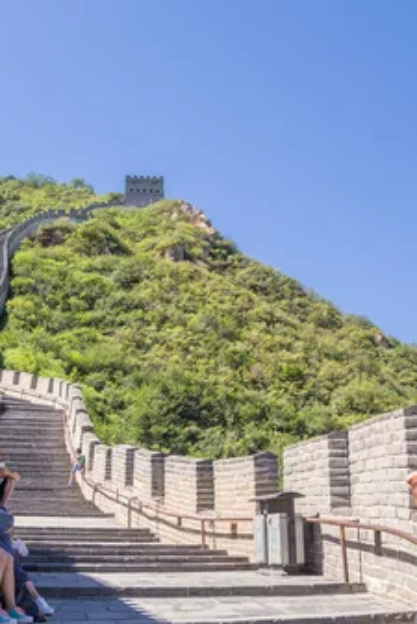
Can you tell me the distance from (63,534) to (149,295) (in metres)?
38.1

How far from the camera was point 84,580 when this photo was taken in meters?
8.07

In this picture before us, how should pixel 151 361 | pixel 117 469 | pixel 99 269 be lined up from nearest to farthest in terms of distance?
1. pixel 117 469
2. pixel 151 361
3. pixel 99 269

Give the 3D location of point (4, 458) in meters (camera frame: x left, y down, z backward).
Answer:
(5.31, 3.81, -19.99)

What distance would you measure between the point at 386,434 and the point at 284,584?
196 cm

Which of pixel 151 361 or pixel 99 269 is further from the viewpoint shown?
pixel 99 269

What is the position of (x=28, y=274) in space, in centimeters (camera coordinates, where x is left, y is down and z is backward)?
(1165, -239, -4990)

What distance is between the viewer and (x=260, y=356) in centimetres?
4409

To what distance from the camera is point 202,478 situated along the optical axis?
12.0 m

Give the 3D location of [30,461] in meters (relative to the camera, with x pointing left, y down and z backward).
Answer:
(4.67, 3.94, -20.15)

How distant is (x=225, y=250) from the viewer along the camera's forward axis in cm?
6934

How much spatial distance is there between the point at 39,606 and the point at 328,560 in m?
3.79

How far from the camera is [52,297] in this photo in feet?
157

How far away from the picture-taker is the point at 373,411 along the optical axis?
3914cm

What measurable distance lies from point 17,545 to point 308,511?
3681mm

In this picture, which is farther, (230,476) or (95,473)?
(95,473)

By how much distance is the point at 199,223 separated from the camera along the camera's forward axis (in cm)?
7603

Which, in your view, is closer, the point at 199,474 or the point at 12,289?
the point at 199,474

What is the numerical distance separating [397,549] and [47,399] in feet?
70.0

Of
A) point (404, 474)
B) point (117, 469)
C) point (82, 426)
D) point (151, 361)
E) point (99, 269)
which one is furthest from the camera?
point (99, 269)

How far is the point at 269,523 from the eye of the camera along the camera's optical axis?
911 centimetres

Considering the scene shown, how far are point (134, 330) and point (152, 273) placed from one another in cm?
1218

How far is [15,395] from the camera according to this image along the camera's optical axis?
96.0 feet
